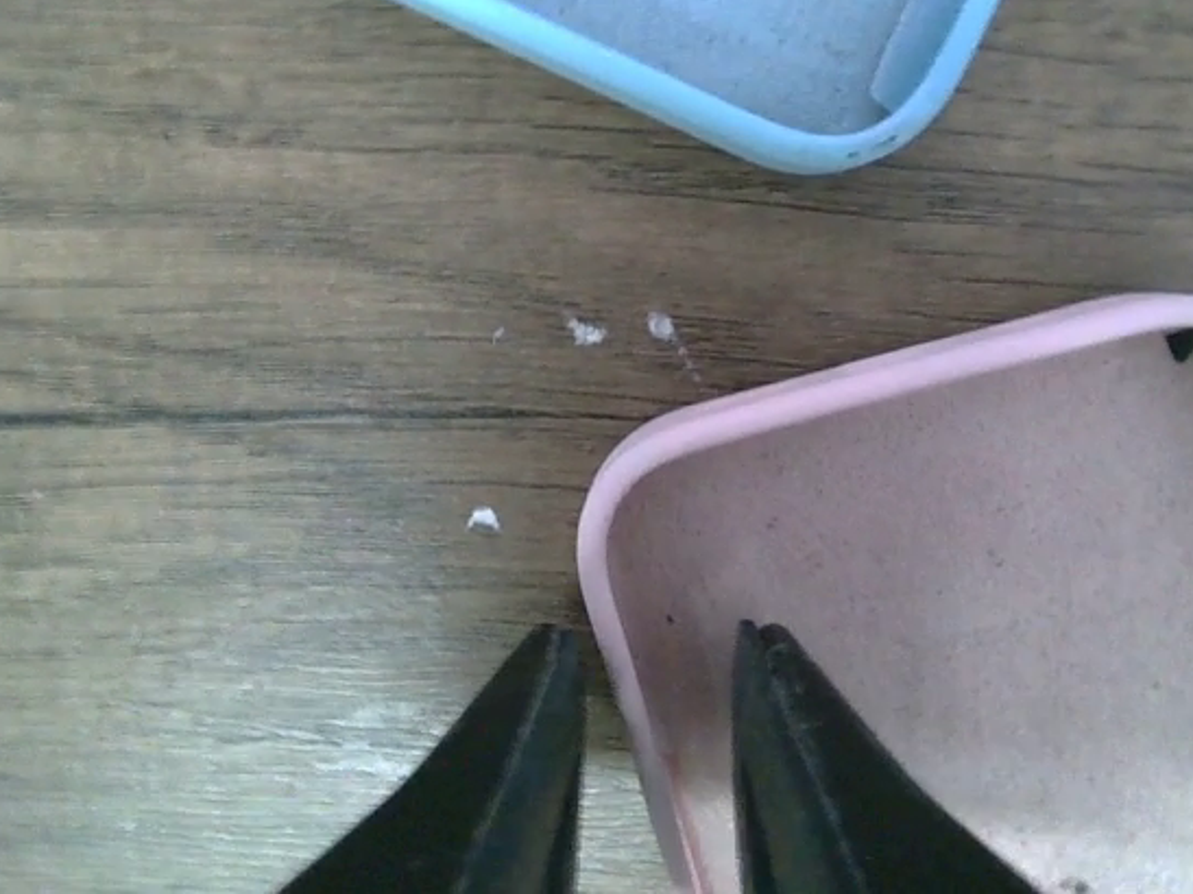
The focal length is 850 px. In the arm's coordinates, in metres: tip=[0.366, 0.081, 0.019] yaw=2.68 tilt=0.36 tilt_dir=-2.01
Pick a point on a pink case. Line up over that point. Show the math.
Pink case: at (1052, 544)
Spot straight below the gripper: (657, 661)
Gap right in the picture ≈ 0.045 m
Gap up in the picture ≈ 0.015 m
Picture right, in the arm's axes = (cos(yaw), sin(yaw)) = (cos(2.68), sin(2.68)) = (-0.895, 0.445)
Picture up, in the arm's axes = (-sin(yaw), cos(yaw)) = (-0.445, -0.895)
Move = gap right · picture right + gap up · picture up = 0.045 · (-0.895, 0.445) + 0.015 · (-0.445, -0.895) = (-0.047, 0.007) m
Goal = tip + move = (0.366, 0.081) + (-0.047, 0.007) = (0.319, 0.088) m
Length of the move = √((-0.047)² + 0.007²) = 0.048 m
Lined up to begin with (within 0.02 m)? 0.048 ≥ 0.02, so no
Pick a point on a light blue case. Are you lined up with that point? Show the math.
Light blue case: at (790, 9)
Spot straight below the gripper: (657, 661)
Gap right in the picture ≈ 0.013 m
Gap up in the picture ≈ 0.072 m
Picture right, in the arm's axes = (cos(yaw), sin(yaw)) = (cos(2.68), sin(2.68)) = (-0.895, 0.445)
Picture up, in the arm's axes = (-sin(yaw), cos(yaw)) = (-0.445, -0.895)
Move = gap right · picture right + gap up · picture up = 0.013 · (-0.895, 0.445) + 0.072 · (-0.445, -0.895) = (-0.044, -0.059) m
Goal = tip + move = (0.366, 0.081) + (-0.044, -0.059) = (0.322, 0.022) m
Length of the move = √((-0.044)² + (-0.059)²) = 0.074 m
Lined up (within 0.02 m)? 0.074 ≥ 0.02, so no
